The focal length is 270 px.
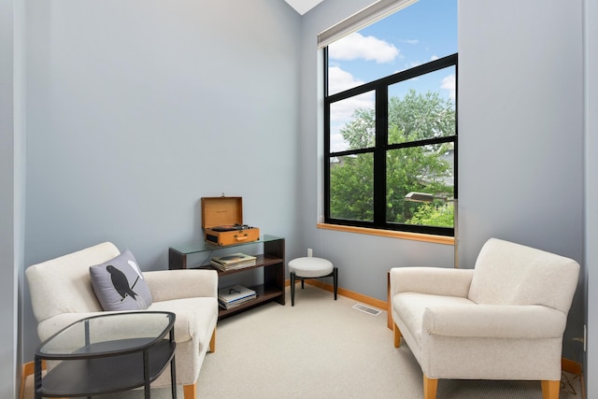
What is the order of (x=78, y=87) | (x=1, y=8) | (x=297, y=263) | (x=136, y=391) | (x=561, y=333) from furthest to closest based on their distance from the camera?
(x=297, y=263)
(x=78, y=87)
(x=136, y=391)
(x=561, y=333)
(x=1, y=8)

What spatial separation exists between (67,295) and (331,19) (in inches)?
136

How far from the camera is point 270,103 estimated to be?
309 cm

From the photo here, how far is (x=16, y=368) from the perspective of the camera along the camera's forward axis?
1.18 metres

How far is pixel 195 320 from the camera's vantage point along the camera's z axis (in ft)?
4.48

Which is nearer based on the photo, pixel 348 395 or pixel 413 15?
pixel 348 395

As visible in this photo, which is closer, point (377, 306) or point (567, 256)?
point (567, 256)

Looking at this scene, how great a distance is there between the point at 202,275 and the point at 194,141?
125cm

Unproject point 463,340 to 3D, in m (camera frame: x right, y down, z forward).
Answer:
(0.85, 0.73, 1.40)

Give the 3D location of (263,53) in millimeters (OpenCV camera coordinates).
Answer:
(-401, -1625, 3012)

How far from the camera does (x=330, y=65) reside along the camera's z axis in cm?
333

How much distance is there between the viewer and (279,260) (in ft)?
9.04

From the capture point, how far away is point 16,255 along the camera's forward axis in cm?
119

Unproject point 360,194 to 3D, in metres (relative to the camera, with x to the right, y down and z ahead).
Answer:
(0.70, -0.05, 3.08)

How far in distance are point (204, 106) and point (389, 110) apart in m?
1.86

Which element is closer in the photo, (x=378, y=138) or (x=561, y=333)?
(x=561, y=333)

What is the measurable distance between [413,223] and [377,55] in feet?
6.00

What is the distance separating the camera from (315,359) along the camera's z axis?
1.87m

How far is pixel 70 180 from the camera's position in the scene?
187cm

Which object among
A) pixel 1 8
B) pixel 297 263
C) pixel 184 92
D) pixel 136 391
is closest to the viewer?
pixel 1 8

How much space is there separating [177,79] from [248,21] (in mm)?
1115

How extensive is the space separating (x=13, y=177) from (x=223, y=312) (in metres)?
1.71

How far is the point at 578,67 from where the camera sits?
170cm
